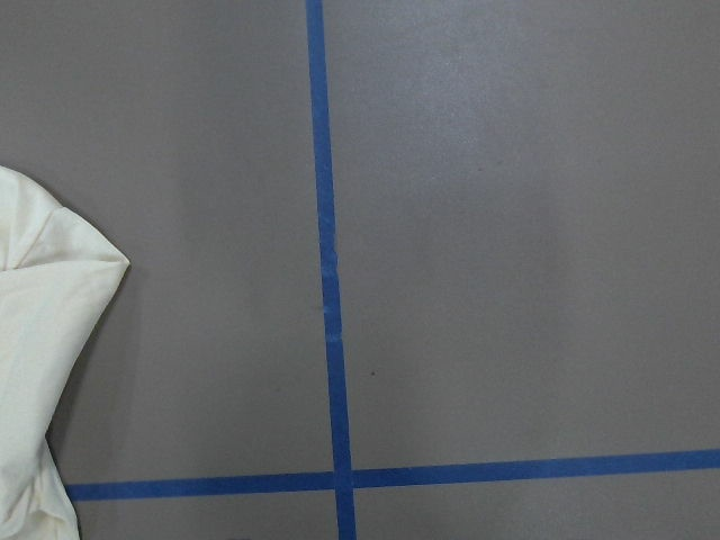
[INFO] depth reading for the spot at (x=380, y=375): 29.2cm.
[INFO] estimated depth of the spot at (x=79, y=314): 29.3cm.
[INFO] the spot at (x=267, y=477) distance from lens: 29.4cm.
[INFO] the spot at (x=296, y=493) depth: 29.2cm.
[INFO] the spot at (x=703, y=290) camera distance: 28.1cm.
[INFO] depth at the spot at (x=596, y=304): 28.5cm.
